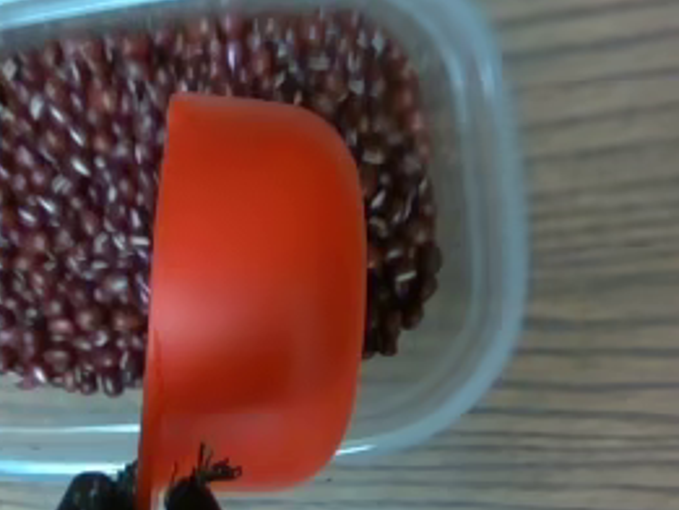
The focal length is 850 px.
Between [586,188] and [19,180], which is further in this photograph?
[586,188]

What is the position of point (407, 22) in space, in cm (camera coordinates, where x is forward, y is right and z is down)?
(19.0, 1.4, -5.1)

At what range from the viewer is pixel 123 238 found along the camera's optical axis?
8.20 inches

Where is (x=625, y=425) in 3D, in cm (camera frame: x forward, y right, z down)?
(27.1, 8.1, 4.9)

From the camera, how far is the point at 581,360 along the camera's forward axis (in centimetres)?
26.7

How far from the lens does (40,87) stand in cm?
20.4

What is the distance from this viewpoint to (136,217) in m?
0.208

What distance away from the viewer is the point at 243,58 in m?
0.207

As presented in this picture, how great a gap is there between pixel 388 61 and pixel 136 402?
105 millimetres

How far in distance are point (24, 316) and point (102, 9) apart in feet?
0.270

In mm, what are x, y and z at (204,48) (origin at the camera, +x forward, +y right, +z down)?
(206, -34, -52)

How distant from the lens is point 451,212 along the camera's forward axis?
205mm

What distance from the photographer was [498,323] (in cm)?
18.7

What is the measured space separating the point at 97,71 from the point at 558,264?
0.142 m

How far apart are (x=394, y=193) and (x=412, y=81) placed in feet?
0.090

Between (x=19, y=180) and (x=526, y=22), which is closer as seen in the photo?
(x=19, y=180)

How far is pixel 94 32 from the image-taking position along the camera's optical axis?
199 mm

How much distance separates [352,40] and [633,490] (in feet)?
0.528

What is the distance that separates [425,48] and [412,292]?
0.196ft

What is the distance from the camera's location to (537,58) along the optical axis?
0.247 metres
